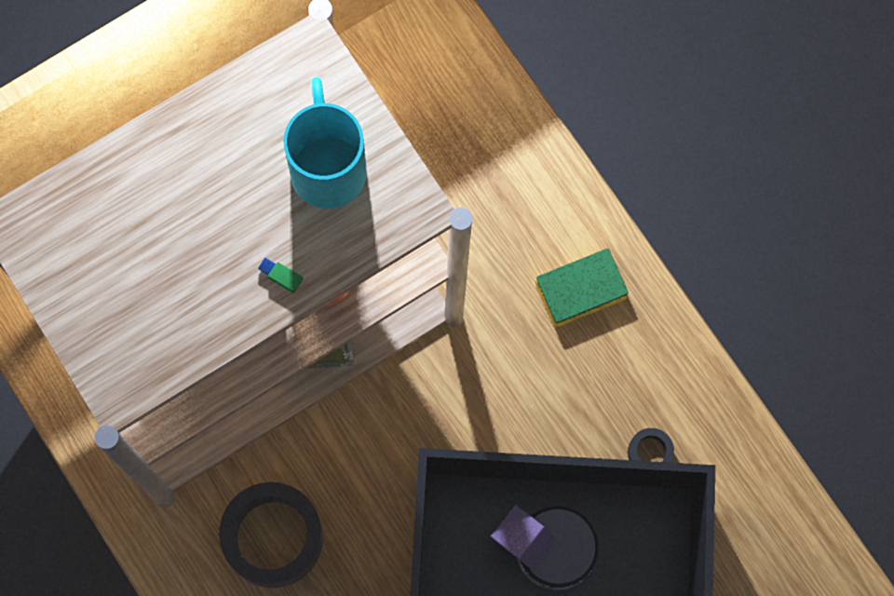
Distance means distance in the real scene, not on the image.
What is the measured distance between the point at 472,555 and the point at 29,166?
2.019ft

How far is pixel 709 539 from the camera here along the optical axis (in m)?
1.876

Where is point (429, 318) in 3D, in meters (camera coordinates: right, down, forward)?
(-0.019, 0.022, 2.037)

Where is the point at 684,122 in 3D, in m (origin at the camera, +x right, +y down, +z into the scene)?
(0.366, -0.271, 2.899)

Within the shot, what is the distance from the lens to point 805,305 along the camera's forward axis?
2.831 m

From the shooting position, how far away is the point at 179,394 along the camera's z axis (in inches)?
64.74

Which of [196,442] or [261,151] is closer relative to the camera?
[261,151]

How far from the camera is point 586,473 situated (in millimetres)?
1942

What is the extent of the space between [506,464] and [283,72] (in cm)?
47.5

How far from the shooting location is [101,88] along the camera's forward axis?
1.872 m

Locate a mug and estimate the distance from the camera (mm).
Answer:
[325, 153], 1687 mm

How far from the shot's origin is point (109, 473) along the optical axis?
2.005 m

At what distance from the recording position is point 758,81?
2.917 m

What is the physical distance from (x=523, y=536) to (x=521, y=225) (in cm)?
36.4

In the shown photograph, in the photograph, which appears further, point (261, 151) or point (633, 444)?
point (633, 444)

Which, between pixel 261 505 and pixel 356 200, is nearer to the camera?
pixel 356 200

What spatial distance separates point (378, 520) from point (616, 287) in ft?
1.178

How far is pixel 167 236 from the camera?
167.1 cm
